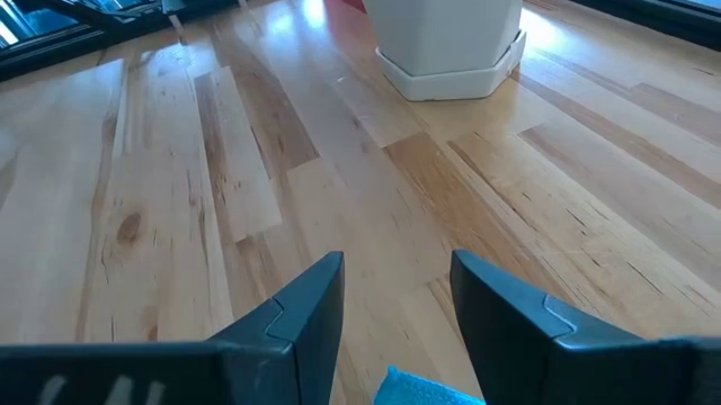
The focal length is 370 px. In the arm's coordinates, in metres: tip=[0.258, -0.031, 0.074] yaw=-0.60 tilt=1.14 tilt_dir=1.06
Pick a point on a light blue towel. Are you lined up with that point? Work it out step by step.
Light blue towel: at (407, 389)
Where the gripper would land if lowered straight down: (425, 369)
Error right in the image ≈ -0.008 m
Error up in the image ≈ -0.013 m
Image right, in the arm's axes = (cos(yaw), sin(yaw)) = (cos(-0.60), sin(-0.60)) = (0.825, -0.565)
Image up, in the arm's axes = (-sin(yaw), cos(yaw)) = (0.565, 0.825)
Move = error right × image right + error up × image up = -0.008 × (0.825, -0.565) + (-0.013) × (0.565, 0.825) = (-0.014, -0.006) m
Goal = tip + move = (0.258, -0.031) + (-0.014, -0.006) = (0.244, -0.037) m
Length of the move = √((-0.014)² + (-0.006)²) = 0.015 m
Lined up (within 0.02 m)? 0.015 < 0.02, so yes
